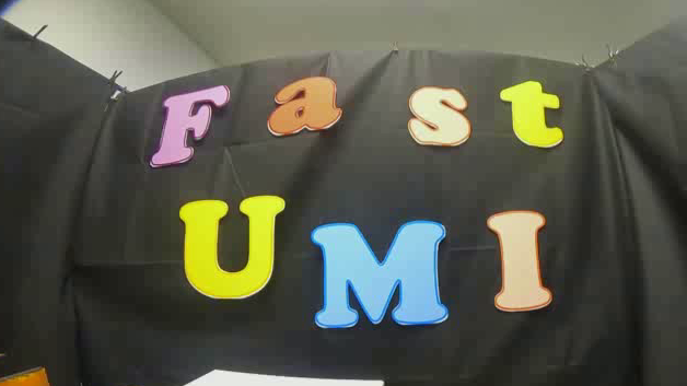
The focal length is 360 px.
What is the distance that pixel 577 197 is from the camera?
821 millimetres

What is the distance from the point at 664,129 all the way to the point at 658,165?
0.389 feet

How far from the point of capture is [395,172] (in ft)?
3.101

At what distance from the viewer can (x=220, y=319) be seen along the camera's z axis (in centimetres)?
88.8

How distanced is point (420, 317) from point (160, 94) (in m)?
1.249

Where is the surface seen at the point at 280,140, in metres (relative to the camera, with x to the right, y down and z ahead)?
(-0.189, -0.183, 1.032)

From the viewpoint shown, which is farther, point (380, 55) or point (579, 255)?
point (380, 55)

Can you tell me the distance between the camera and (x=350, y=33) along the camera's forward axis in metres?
2.052

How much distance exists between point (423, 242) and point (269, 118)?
2.065 ft

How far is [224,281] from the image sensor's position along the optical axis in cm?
91.6

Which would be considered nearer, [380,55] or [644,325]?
[644,325]

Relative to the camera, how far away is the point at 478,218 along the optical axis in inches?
34.04

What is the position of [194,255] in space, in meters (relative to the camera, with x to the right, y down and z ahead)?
(-0.442, 0.179, 0.949)

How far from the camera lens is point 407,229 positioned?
89.0 centimetres

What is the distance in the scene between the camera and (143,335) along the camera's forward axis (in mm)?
857

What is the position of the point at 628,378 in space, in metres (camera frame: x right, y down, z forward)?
(0.781, 0.537, 0.591)

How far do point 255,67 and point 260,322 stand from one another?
944mm

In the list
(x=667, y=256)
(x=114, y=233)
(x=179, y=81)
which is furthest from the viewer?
(x=179, y=81)

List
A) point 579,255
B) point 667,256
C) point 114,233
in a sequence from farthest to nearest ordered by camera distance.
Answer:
point 114,233 → point 579,255 → point 667,256

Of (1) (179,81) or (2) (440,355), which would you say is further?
(1) (179,81)

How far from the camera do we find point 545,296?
75.9 centimetres

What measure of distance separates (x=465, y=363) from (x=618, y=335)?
454mm

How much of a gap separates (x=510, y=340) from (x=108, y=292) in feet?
3.889
